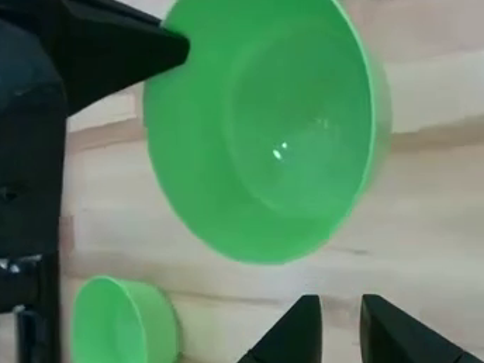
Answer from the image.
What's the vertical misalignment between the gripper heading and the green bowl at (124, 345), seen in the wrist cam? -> Down 20.0 cm.
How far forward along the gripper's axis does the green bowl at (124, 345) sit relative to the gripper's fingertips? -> Approximately 29.2 cm.
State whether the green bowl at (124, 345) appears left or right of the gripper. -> Left.
